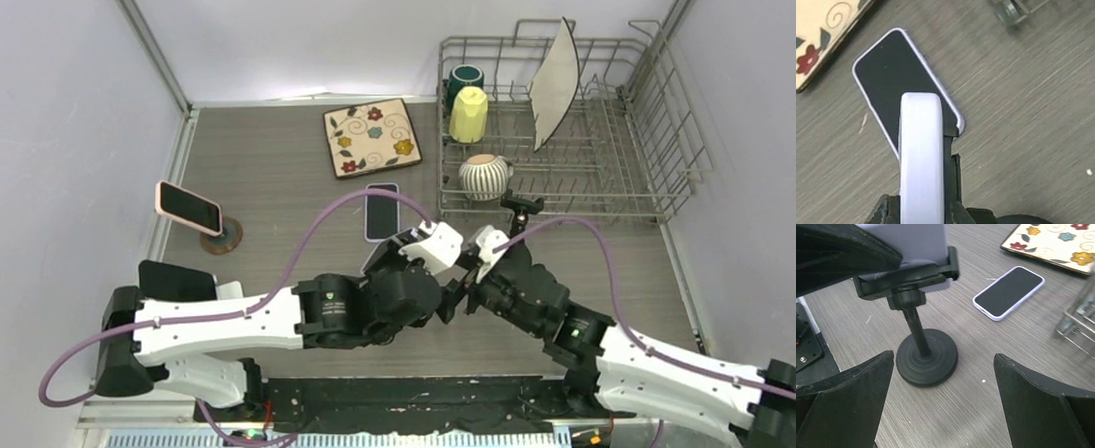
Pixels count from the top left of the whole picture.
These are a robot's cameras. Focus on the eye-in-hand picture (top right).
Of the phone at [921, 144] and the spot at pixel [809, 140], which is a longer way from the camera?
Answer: The spot at pixel [809, 140]
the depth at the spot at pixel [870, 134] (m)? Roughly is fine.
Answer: 0.46 metres
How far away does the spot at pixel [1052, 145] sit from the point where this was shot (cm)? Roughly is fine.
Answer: 37 centimetres
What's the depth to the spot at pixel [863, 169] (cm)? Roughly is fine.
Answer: 45 centimetres
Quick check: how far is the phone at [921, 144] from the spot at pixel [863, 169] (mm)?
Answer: 329 millimetres
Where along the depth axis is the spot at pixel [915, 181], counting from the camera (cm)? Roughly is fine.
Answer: 13 centimetres
